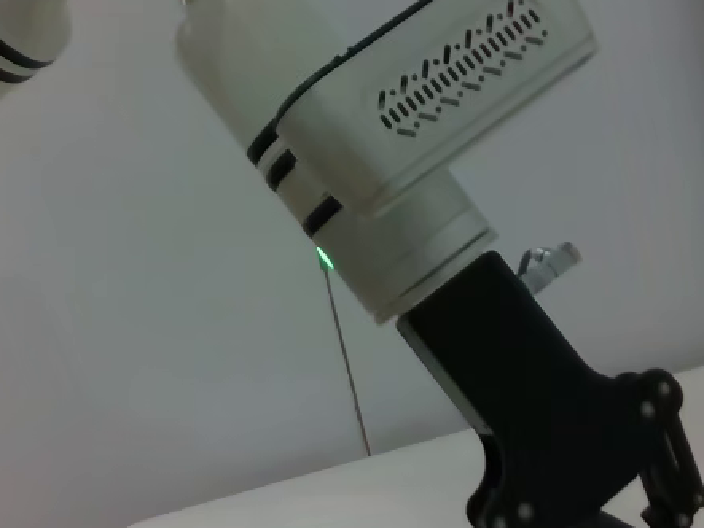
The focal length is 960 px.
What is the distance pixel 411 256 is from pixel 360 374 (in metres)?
0.460

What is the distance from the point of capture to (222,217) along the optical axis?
2.542ft

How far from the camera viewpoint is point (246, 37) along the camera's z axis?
0.370 meters

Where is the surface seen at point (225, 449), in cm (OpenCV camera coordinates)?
(-10.6, 15.5, 80.1)

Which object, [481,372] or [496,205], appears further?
[496,205]

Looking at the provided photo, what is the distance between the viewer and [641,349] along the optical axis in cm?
86.1

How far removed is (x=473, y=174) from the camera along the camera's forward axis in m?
0.813

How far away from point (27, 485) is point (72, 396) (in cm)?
8.3

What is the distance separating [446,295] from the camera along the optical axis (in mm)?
363

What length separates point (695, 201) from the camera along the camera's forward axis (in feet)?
2.783

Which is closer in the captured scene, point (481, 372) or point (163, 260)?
point (481, 372)

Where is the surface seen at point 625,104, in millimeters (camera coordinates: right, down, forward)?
(228, -134, 826)

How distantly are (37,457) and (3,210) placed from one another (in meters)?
0.203

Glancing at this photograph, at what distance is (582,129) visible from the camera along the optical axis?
2.701ft

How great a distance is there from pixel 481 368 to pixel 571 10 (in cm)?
13.1

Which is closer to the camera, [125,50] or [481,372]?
[481,372]

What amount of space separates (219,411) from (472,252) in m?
0.474

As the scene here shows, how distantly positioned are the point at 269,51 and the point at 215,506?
0.501 meters

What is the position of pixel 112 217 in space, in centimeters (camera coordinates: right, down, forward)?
(-19.1, -3.7, 76.1)

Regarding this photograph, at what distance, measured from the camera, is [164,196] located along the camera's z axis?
0.765 m

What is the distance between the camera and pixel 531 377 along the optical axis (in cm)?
36.2
